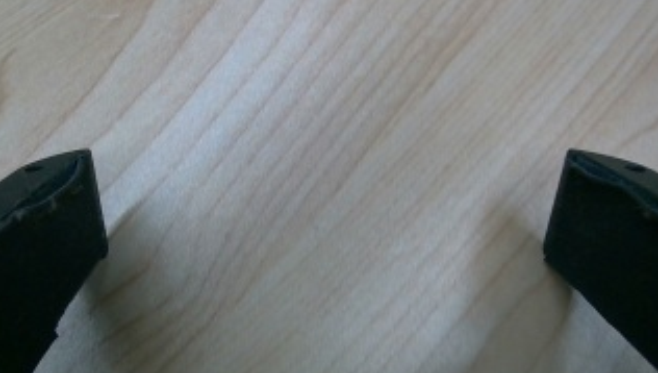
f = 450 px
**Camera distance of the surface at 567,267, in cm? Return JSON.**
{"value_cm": 8.9}

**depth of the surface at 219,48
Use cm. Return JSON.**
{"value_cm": 11.2}

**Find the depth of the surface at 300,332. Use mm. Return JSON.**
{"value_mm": 89}

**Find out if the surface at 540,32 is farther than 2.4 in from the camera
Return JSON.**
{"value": true}

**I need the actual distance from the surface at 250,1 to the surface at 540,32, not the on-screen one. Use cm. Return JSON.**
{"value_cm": 7.7}

